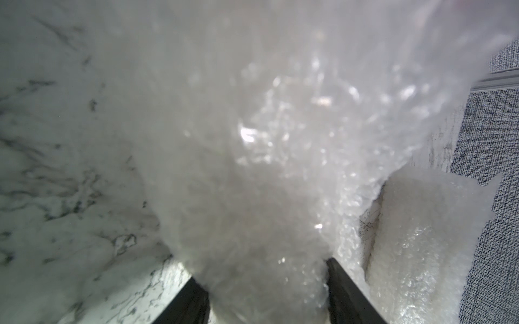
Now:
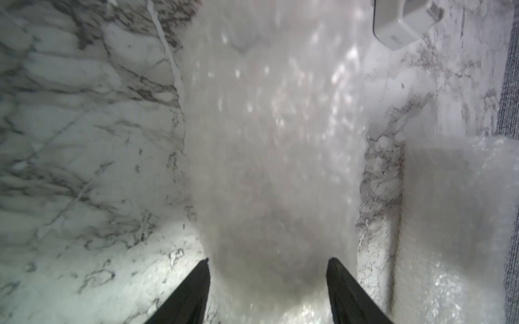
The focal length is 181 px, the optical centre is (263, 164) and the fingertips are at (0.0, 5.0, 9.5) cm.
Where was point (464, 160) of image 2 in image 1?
[441, 194]
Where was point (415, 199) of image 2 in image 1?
[392, 223]
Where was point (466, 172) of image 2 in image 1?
[441, 205]
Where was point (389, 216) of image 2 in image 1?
[365, 239]
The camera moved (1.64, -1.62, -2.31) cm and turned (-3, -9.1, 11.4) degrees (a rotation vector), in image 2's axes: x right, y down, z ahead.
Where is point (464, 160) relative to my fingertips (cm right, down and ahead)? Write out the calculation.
Same point in image 1: (441, 194)
Lens distortion: small
Corrected for the turn = (441, 194) rotated by (3, 9.1, -11.4) degrees = (510, 143)
Disparity in x = 510 - 464 = 46 px
Pixels from centre = 510 - 263 = 247 px
Depth = (focal length × move right - pixels from centre × move ahead) / disparity = (181 × 1.64 - 247 × (-2.31)) / 46 = (296.84 - (-570.57)) / 46 = 867.41 / 46 = 18.9 cm
Right of the camera = (x - centre x) × depth / focal length = (464 - 263) × 18.9 / 181 = 21.0 cm
Down from the camera = (y - centre y) × depth / focal length = (160 - 164) × 18.9 / 181 = -0.4 cm
From the fingertips = (right, down, depth) - fingertips = (21.0, -0.4, 18.9) - (0.0, 5.0, 9.5) = (21.0, -5.4, 9.4) cm
Between the fingers? no
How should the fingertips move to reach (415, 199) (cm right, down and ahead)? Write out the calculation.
Same point in image 1: (392, 223)
Lens distortion: small
Corrected for the turn = (392, 223) rotated by (3, 9.1, -11.4) degrees = (449, 187)
Disparity in x = 449 - 415 = 34 px
Pixels from centre = 449 - 263 = 186 px
Depth = (focal length × move right - pixels from centre × move ahead) / disparity = (181 × 1.64 - 186 × (-2.31)) / 34 = (296.84 - (-429.66)) / 34 = 726.5 / 34 = 21.4 cm
Right of the camera ≈ 17.9 cm
Down from the camera ≈ 3.9 cm
From the fingertips = (right, down, depth) - fingertips = (17.9, 3.9, 21.4) - (0.0, 5.0, 9.5) = (17.9, -1.1, 11.9) cm
Between the fingers? no
